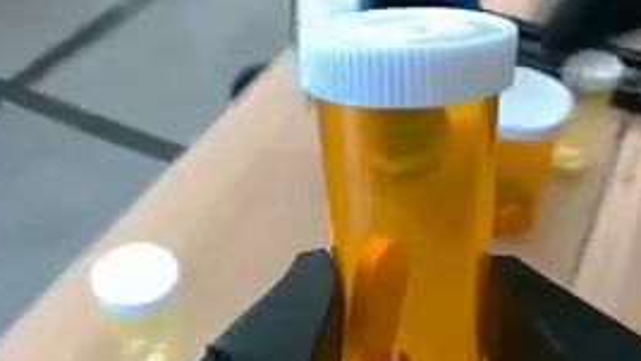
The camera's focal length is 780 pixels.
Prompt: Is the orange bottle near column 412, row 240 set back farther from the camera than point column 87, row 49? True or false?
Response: false

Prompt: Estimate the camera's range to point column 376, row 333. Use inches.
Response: 3.9

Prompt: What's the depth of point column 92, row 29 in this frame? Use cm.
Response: 232.8

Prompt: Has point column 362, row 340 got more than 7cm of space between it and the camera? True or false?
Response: true

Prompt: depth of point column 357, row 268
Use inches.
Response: 3.9

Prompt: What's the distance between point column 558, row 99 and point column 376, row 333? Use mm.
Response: 245

